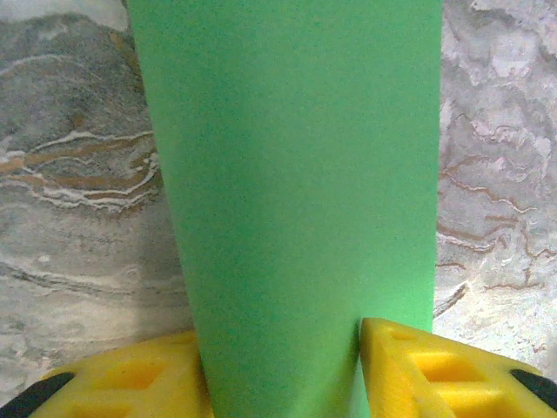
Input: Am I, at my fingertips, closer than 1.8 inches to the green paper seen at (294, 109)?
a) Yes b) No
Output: b) No
